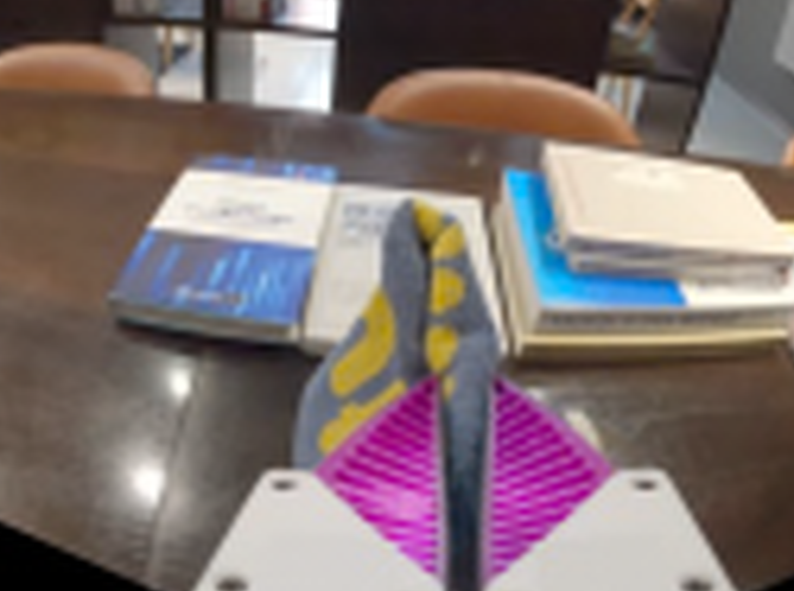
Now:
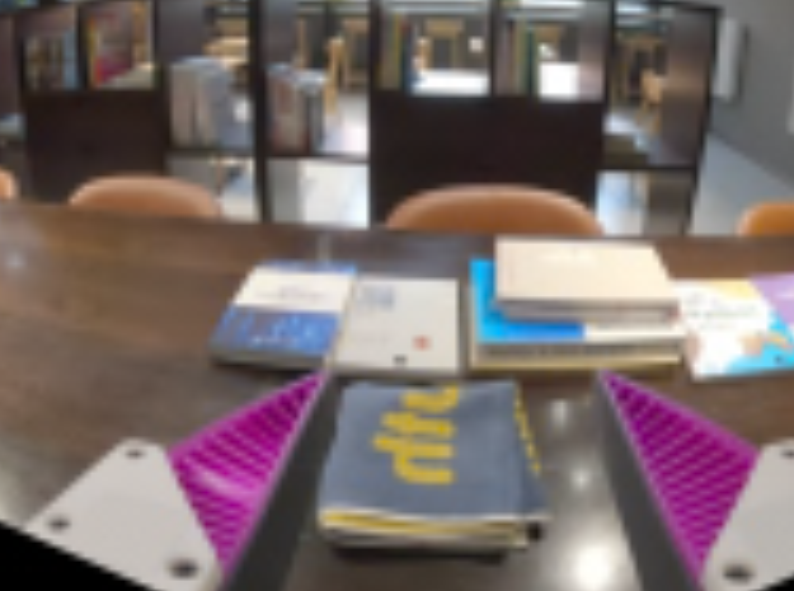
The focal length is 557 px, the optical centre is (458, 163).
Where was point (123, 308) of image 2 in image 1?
[6, 228]
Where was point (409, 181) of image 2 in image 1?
[386, 61]
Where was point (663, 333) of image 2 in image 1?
[774, 298]
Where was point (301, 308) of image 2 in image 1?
[254, 238]
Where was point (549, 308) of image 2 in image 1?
[638, 255]
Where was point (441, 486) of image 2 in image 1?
hidden
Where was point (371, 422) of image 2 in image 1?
hidden
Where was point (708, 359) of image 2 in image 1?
out of view
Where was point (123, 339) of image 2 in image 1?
out of view
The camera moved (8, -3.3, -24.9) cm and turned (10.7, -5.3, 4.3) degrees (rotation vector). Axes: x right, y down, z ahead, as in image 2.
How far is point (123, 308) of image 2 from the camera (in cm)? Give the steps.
Match in image 1: (6, 228)
Lens distortion: too large to triangulate
Depth ≈ 67.2 cm
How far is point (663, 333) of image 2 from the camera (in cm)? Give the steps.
Match in image 1: (774, 298)
Lens distortion: too large to triangulate
Depth ≈ 61.5 cm
